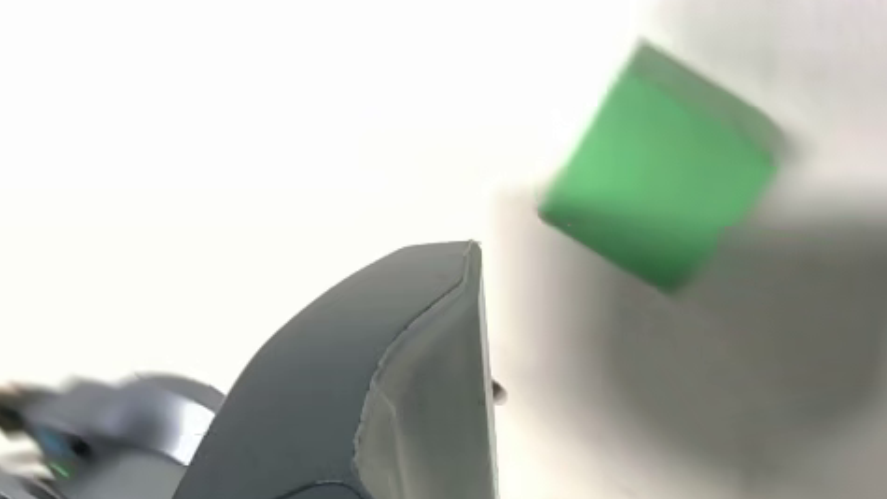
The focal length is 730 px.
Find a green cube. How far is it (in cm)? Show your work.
Location: (661, 169)
Opposite edges: (588, 126), (738, 220)
Apparent size = √((738 − 588)² + (220 − 126)²) = 177 px
Real size ≈ 4.0 cm
Distance = focal length × real size ÷ apparent size = 730 × 4.0 ÷ 177 = 16.5 cm
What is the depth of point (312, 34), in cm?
21.3
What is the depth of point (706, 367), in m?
0.227
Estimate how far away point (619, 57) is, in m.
0.191
